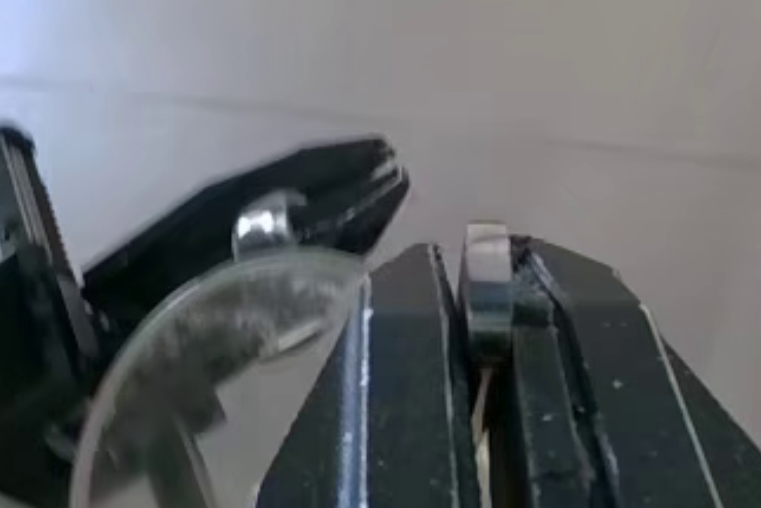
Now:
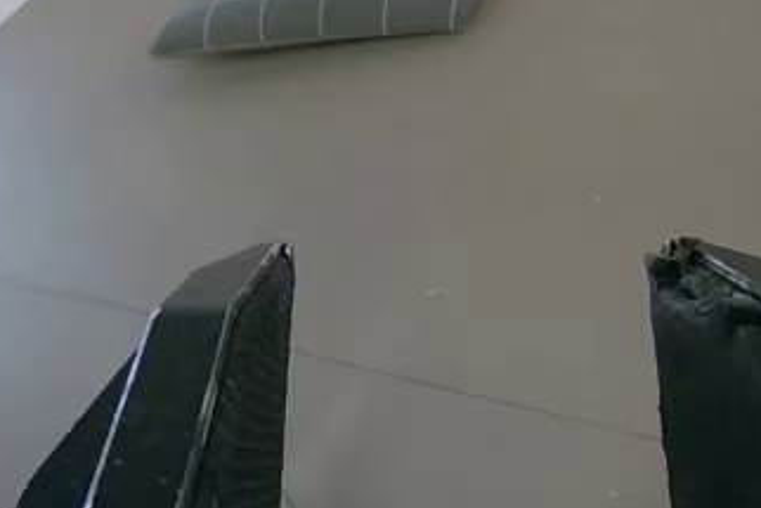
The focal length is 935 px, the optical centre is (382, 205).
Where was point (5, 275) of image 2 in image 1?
[110, 91]
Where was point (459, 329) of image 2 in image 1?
[629, 81]
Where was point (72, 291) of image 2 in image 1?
[180, 99]
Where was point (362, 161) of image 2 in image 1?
out of view
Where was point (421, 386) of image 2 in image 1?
[590, 151]
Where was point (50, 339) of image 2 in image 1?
[165, 151]
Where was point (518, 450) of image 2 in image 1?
[721, 210]
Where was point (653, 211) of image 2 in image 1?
out of view
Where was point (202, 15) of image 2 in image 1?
out of view
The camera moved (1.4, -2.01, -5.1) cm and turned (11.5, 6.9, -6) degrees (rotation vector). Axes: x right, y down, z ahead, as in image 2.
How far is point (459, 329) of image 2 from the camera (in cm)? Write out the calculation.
In image 1: (629, 81)
Lens distortion: small
Without the rotation = (629, 81) rotated by (-11.5, -6.9, 6) degrees = (512, 290)
Parallax in x = 512 − 459 = 53 px
Pixels from centre = 512 − 382 = 130 px
Depth = (focal length × move right − pixels from centre × move ahead) ÷ parallax = (935 × 1.4 − 130 × (-5.1)) ÷ 53 = (1309 − (-663)) ÷ 53 = 1972 ÷ 53 = 37.2 cm
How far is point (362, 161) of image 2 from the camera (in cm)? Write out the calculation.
In image 1: out of view, so can't triangulate
Depth ≈ 46.4 cm
